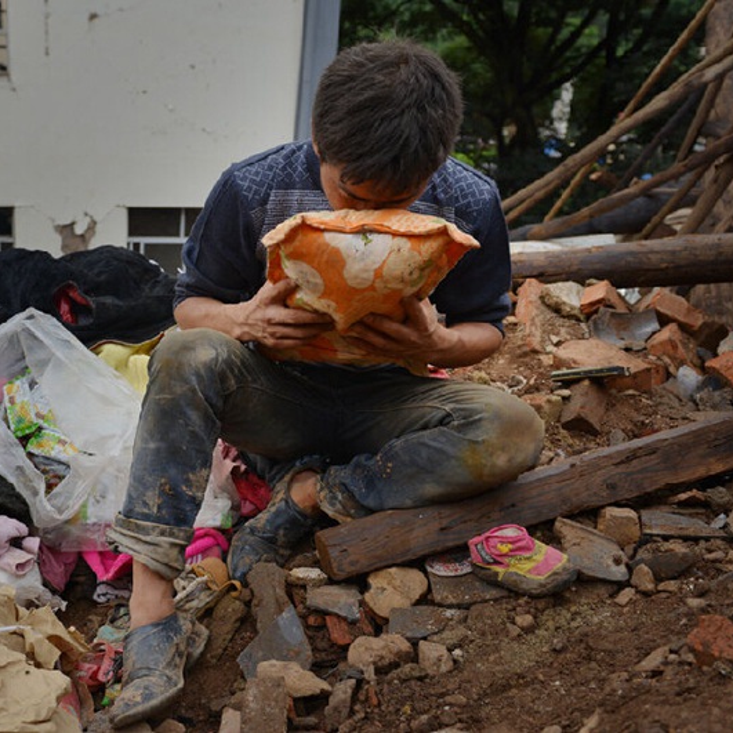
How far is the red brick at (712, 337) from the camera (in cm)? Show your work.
Edges: (718, 321), (700, 348)
True size ≈ 12.6 cm
Size in pixels = √((718 − 700)² + (348 − 321)²) = 32 px
Focal length ≈ 970 px
Depth = focal length × true size / size in pixels = 970 × 12.6 / 32 = 381.9 cm
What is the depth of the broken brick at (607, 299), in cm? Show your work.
Edges: (579, 304), (630, 304)
True size ≈ 19.9 cm
Size in pixels = 630 − 579 = 51 px
Depth = focal length × true size / size in pixels = 970 × 19.9 / 51 = 378.5 cm
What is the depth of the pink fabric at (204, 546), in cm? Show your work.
Edges: (186, 547), (228, 547)
True size ≈ 11.9 cm
Size in pixels = 228 − 186 = 42 px
Depth = focal length × true size / size in pixels = 970 × 11.9 / 42 = 274.8 cm
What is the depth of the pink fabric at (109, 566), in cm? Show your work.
Edges: (82, 559), (132, 559)
True size ≈ 14.4 cm
Size in pixels = 132 − 82 = 50 px
Depth = focal length × true size / size in pixels = 970 × 14.4 / 50 = 279.4 cm
